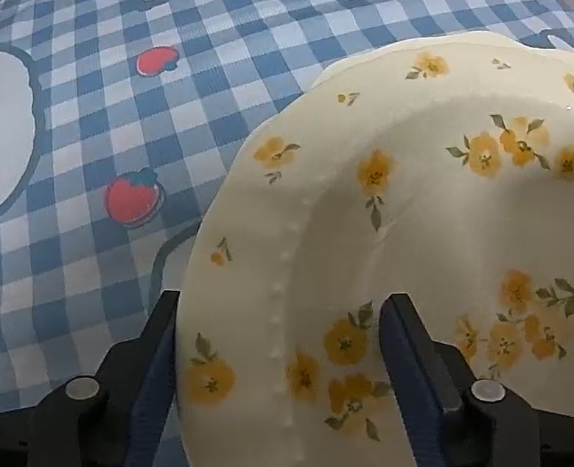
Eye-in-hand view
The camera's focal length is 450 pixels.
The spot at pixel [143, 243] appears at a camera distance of 16.3 cm.
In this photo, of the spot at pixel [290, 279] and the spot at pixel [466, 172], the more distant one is the spot at pixel [466, 172].
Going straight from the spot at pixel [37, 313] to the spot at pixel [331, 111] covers 12.9 cm.
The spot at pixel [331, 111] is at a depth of 13.3 cm.
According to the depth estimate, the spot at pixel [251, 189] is 12.1 cm from the camera.
